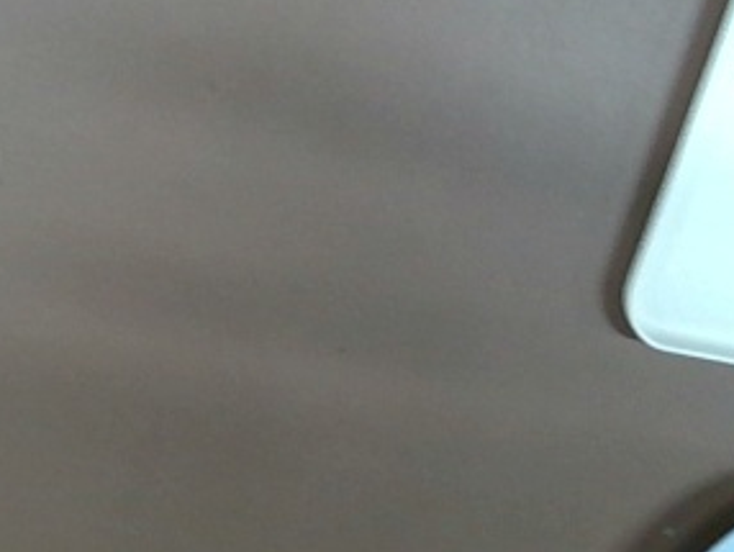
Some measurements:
Has the point at <388, 65> got more than 0.3 metres of space between it and the camera?
Answer: Yes.
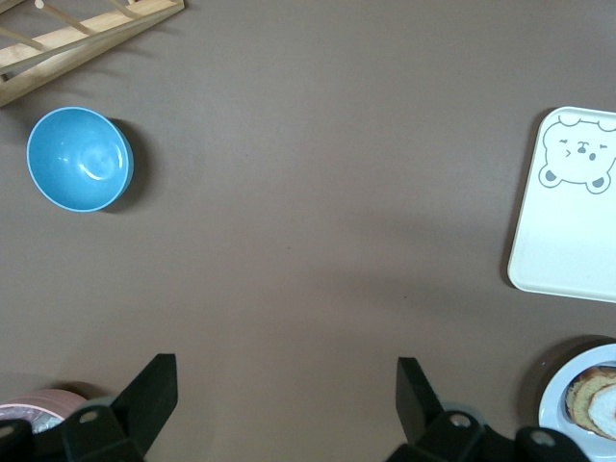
Has the point at <59, 359> got more than 1 metre of space between it and the camera?
Answer: No.
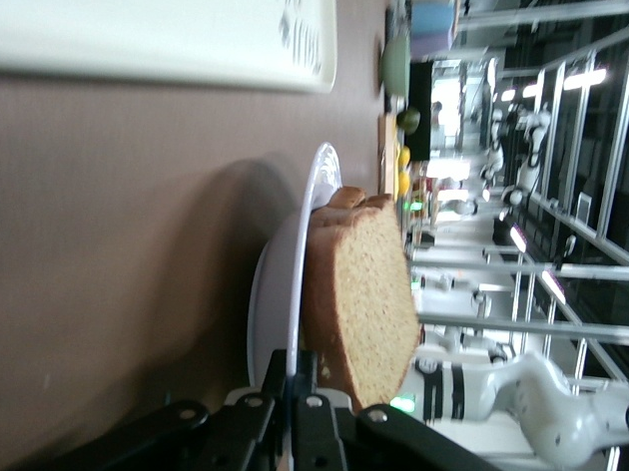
Has the point at <350, 201> got more than 0.1 metres of space between it and the camera?
Answer: Yes.
